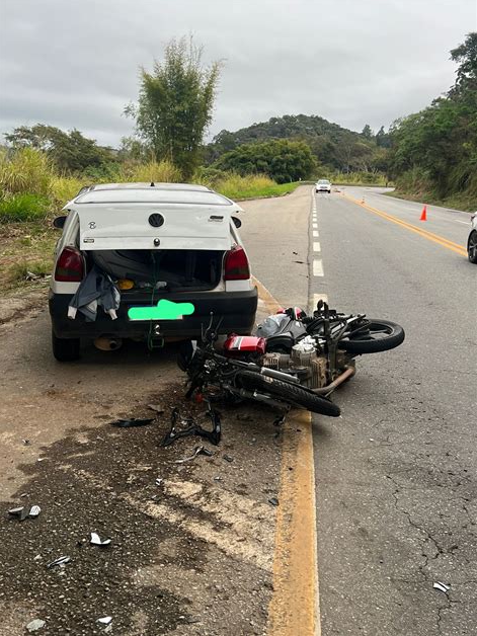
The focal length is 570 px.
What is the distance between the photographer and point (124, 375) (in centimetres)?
483

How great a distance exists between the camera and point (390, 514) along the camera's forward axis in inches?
116

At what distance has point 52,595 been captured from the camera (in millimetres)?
2300

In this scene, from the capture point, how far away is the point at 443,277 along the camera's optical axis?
9.67m

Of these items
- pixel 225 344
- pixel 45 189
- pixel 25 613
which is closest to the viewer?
pixel 25 613

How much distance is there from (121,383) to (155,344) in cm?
42

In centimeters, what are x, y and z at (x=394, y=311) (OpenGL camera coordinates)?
(196, 8, -717)

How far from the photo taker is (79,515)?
2.83 m

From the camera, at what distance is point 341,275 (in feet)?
31.4

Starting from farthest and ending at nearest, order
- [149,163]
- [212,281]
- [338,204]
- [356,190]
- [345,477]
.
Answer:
[356,190] → [338,204] → [149,163] → [212,281] → [345,477]

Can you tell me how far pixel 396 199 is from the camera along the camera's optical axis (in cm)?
5012

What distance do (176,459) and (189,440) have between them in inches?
10.3

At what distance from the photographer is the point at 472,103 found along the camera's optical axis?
41019mm

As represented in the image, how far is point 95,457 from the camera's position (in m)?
3.42

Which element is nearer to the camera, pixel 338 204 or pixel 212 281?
pixel 212 281

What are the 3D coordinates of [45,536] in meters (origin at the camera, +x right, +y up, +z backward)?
(-0.91, -1.02, -2.68)

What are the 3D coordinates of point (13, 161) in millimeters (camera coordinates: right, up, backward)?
(-5731, 3989, -14558)

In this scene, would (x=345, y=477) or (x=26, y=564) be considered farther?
(x=345, y=477)

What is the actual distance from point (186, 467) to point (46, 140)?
16.0 metres

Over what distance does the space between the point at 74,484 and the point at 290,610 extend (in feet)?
4.62

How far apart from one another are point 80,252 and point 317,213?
21687mm

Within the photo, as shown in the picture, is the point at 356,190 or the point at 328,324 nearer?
the point at 328,324

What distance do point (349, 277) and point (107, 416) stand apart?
6182mm
